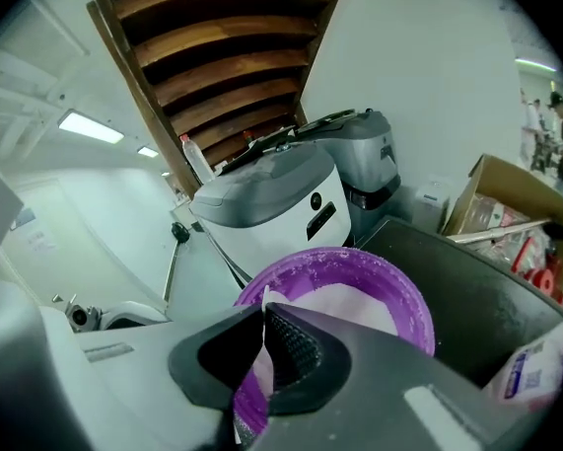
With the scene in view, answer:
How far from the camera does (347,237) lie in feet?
2.13

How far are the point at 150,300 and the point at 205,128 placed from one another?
2.04 m

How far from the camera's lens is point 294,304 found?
0.623 ft

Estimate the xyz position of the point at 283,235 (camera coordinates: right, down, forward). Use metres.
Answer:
(0.005, 0.026, 0.391)

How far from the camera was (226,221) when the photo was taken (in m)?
0.36

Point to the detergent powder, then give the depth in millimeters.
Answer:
(355, 307), 151 millimeters

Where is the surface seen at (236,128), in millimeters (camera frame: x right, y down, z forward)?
(-398, -888, 1191)

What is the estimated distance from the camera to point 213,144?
1.18 metres

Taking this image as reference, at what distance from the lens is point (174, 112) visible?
0.73 metres

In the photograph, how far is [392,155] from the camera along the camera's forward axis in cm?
75.8

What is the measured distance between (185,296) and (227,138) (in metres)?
1.98

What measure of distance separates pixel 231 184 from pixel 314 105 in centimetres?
138.2

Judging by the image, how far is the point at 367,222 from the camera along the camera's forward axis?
0.84 meters

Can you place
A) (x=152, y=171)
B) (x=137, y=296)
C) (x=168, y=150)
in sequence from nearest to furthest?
(x=168, y=150) → (x=137, y=296) → (x=152, y=171)

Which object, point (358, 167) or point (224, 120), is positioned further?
point (224, 120)

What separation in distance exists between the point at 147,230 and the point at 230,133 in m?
2.35

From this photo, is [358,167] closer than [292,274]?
No

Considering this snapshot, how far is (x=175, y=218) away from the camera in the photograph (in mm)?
3518
